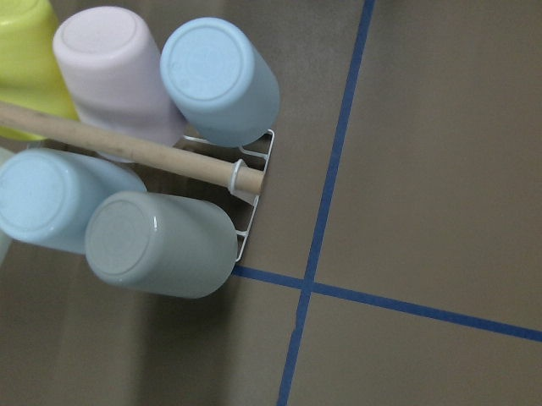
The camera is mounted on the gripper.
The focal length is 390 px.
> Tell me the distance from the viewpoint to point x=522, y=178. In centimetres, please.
38.3
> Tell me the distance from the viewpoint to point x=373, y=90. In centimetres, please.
38.9
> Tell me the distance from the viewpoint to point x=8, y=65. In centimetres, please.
24.5
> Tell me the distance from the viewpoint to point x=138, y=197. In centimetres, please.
23.0
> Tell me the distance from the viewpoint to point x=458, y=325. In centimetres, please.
37.5
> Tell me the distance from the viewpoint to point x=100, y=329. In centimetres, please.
37.7
